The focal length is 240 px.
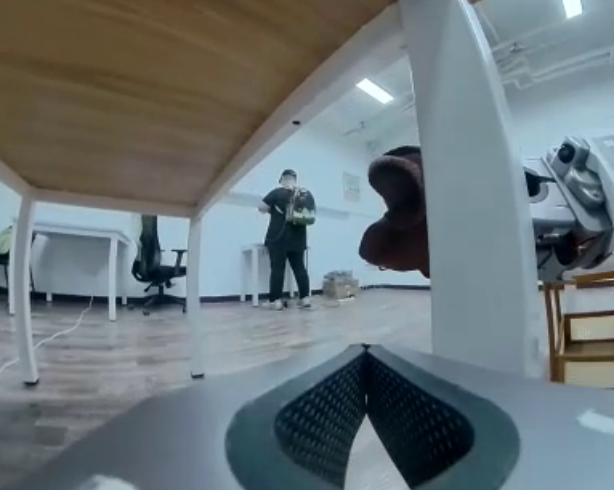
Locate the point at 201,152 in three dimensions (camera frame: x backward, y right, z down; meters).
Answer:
(-0.535, -0.249, -0.206)

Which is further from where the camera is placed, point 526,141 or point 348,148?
point 348,148

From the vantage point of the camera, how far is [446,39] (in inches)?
4.15

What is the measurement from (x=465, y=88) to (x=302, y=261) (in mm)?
2827

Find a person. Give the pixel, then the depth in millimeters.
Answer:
(284, 231), 2734 millimeters

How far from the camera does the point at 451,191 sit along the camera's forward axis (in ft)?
0.369

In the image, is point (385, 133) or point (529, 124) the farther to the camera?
point (385, 133)

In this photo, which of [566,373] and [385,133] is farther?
[385,133]

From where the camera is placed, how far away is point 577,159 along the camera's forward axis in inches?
4.40

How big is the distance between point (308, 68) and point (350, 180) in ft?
14.074

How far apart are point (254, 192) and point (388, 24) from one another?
11.139ft

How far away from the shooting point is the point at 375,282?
4.550 metres

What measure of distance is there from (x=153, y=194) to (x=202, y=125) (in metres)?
0.559

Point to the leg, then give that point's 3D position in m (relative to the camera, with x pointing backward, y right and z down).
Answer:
(470, 176), at (-0.103, 0.083, -0.035)

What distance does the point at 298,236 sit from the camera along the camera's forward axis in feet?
9.287

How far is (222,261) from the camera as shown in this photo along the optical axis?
3210mm

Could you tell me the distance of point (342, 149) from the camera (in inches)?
169.81

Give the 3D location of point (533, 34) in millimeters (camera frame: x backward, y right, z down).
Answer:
(-1363, 2382, -2413)

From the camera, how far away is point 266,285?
3.441m

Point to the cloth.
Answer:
(398,215)
